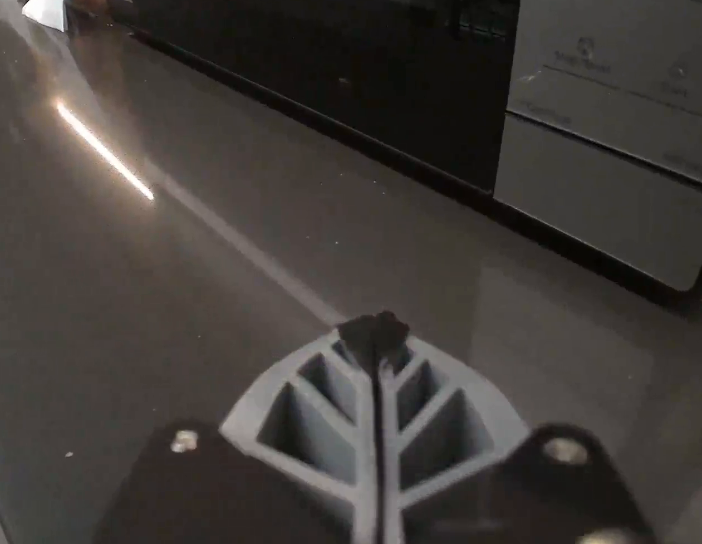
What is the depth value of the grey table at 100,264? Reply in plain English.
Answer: Its depth is about 22.2 centimetres.
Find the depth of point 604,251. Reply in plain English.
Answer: Its depth is about 19.3 centimetres.
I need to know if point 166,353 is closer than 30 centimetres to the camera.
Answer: Yes.
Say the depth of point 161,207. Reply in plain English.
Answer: 25.1 centimetres from the camera.
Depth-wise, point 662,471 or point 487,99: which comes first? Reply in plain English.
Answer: Point 662,471, it seems.
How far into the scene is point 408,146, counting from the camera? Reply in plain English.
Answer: Approximately 25.0 centimetres.
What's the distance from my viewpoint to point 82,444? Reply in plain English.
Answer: I'd estimate 16.1 centimetres.
